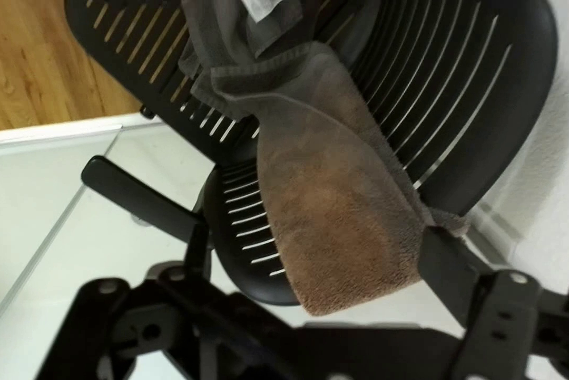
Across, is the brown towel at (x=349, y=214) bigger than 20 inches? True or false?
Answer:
False
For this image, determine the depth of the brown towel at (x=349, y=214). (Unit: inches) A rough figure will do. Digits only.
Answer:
19
